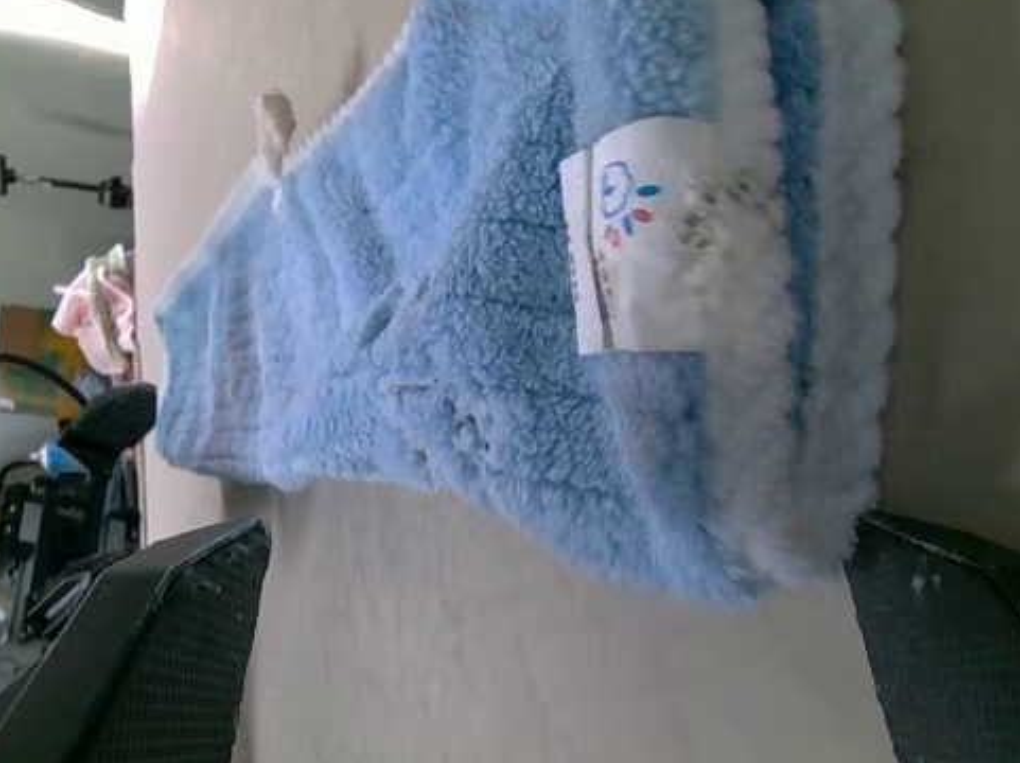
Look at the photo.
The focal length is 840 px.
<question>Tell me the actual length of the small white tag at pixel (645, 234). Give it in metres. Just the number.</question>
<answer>0.024</answer>
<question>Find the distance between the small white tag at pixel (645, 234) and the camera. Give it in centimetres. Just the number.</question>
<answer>8.6</answer>
